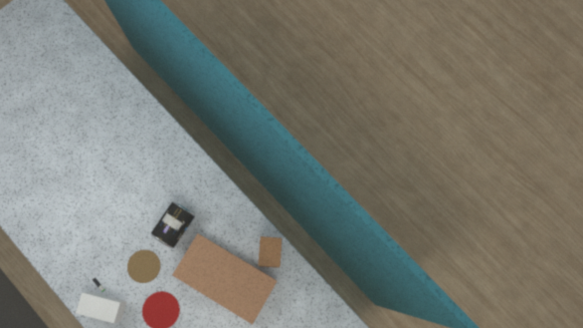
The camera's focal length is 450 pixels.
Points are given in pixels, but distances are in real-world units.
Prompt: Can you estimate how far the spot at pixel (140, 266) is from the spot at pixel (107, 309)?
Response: 0.138 metres

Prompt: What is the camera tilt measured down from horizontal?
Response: 76°

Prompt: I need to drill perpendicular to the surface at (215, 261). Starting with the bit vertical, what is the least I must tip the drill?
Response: 0°

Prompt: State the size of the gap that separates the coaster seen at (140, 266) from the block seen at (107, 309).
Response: 0.056 metres

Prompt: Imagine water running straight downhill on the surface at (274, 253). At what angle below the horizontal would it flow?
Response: 0°

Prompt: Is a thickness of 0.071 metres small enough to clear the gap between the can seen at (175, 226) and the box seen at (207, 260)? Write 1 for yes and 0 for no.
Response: 0

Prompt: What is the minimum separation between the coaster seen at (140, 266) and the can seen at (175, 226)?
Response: 0.036 metres

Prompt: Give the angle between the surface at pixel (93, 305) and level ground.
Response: 0°

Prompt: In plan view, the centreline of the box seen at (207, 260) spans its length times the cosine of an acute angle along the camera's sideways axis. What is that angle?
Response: 30°

